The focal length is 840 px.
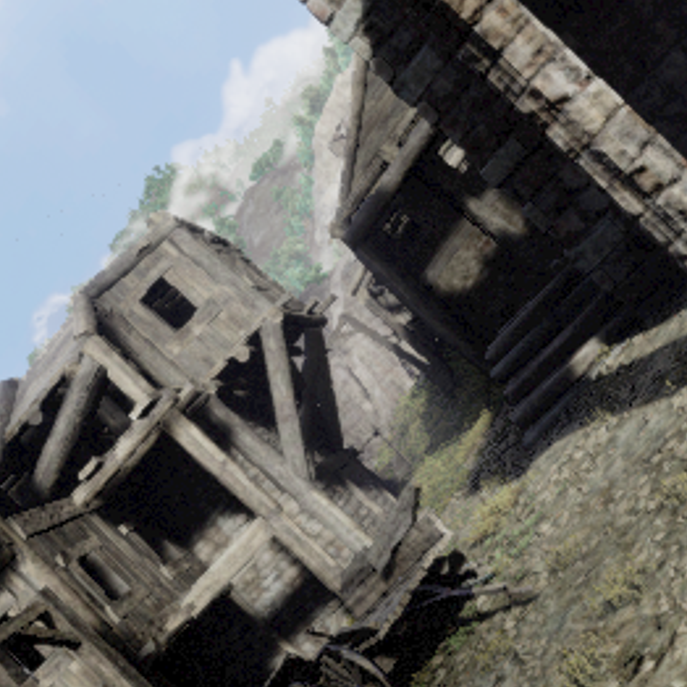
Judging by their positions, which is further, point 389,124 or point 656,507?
point 389,124

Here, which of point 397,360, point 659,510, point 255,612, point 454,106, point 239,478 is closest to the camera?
point 659,510

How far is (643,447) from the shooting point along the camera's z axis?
8.31m

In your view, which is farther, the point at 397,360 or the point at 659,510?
the point at 397,360

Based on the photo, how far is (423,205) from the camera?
24.0 meters

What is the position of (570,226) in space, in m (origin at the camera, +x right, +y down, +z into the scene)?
(3.04, -1.43, 12.15)

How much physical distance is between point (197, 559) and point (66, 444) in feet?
11.8

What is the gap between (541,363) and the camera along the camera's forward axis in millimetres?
13578

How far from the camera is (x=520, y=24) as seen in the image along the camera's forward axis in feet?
23.9

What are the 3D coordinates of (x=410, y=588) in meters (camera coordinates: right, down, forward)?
(0.69, 2.58, 8.43)

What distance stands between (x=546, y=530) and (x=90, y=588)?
24.5 feet

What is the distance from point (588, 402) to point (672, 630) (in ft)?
20.4

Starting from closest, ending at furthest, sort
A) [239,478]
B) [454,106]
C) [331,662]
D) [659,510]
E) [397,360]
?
[659,510] → [331,662] → [454,106] → [239,478] → [397,360]

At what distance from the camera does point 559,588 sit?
736 cm

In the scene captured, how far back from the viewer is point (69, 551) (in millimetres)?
13052

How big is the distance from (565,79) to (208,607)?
11064 mm

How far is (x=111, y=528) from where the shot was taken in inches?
586

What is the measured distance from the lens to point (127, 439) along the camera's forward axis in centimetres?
1445

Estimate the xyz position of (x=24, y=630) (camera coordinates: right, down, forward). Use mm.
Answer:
(-4084, 3674, 10011)

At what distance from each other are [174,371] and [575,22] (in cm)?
911

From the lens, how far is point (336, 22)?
12.7 metres

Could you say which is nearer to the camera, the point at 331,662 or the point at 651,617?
the point at 651,617

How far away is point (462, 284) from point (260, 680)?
1231cm
